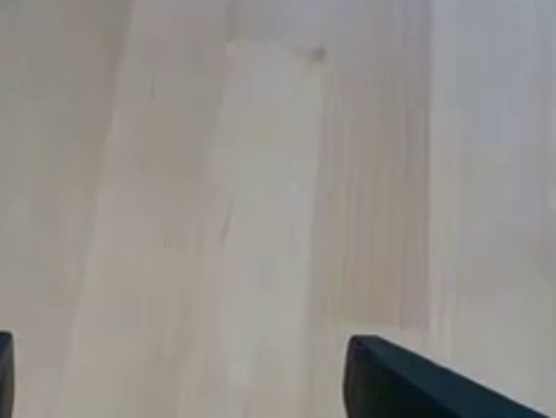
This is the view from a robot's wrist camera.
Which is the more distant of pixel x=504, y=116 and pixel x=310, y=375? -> pixel x=504, y=116
